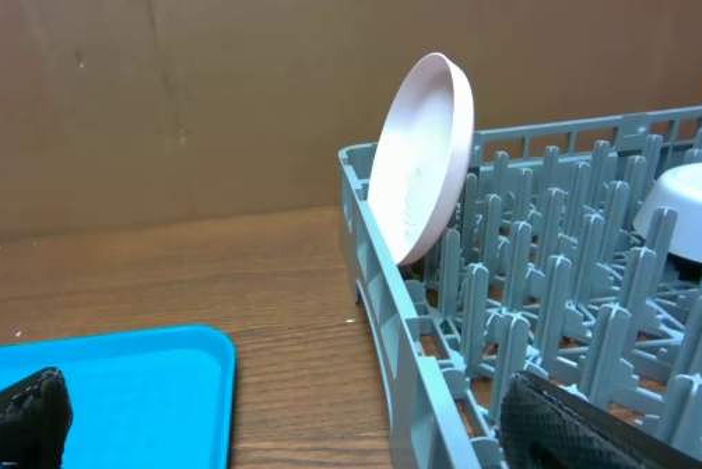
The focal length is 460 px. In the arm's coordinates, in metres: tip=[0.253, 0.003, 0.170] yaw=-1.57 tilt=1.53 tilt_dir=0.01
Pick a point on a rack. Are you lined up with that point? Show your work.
Rack: pixel (402, 314)
Where the gripper would land, going straight down: below the image
Gap right in the image ≈ 0.051 m
Gap up in the image ≈ 0.122 m
Image right, in the arm's axes = (cos(yaw), sin(yaw)) = (cos(-1.57), sin(-1.57)) = (0.001, -1.000)
Image up, in the arm's axes = (-sin(yaw), cos(yaw)) = (1.000, 0.001)
Move = gap right * image right + gap up * image up = 0.051 * (0.001, -1.000) + 0.122 * (1.000, 0.001) = (0.122, -0.051) m
Goal = tip + move = (0.253, 0.003) + (0.122, -0.051) = (0.375, -0.048) m
Length of the move = sqrt(0.122^2 + (-0.051)^2) = 0.132 m
Lined up (within 0.02 m)? 0.132 >= 0.02, so no
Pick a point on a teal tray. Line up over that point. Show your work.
Teal tray: pixel (141, 405)
Where the gripper would land, going straight down: below the image
Gap right in the image ≈ -0.131 m
Gap up in the image ≈ 0.171 m
Image right, in the arm's axes = (cos(yaw), sin(yaw)) = (cos(-1.57), sin(-1.57)) = (0.001, -1.000)
Image up, in the arm's axes = (-sin(yaw), cos(yaw)) = (1.000, 0.001)
Move = gap right * image right + gap up * image up = -0.131 * (0.001, -1.000) + 0.171 * (1.000, 0.001) = (0.171, 0.131) m
Goal = tip + move = (0.253, 0.003) + (0.171, 0.131) = (0.424, 0.134) m
Length of the move = sqrt(0.171^2 + 0.131^2) = 0.215 m
Lined up before moving (within 0.02 m)? 0.215 >= 0.02, so no
